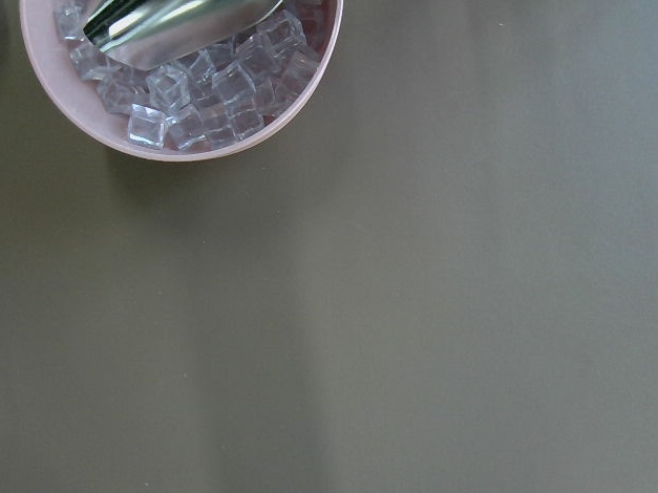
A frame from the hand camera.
Work out how far the surface at column 611, row 264 is from the camera's viewpoint. Give it in mm. Just the number. -> 368
Find the depth of the surface at column 342, row 337. Give it in mm. Just the number. -> 383
Say how far the surface at column 611, row 264 is from the surface at column 289, row 340. Give it in mm. Just the number. -> 254
I want to know how far the surface at column 466, row 109 is from the camera. Give it in mm. Just the number. -> 372
Could you tell me how far apart the surface at column 4, row 167 and the surface at column 342, row 337 really are in mm? Just the number. -> 308
please estimate depth for the surface at column 4, row 167
Give it in mm. Just the number. -> 396
Depth of the surface at column 630, row 271 from the viewer in mm? Just the number. -> 367
Give the depth of the surface at column 289, row 340 relative to the camera. Give it in mm. Just the number. -> 386
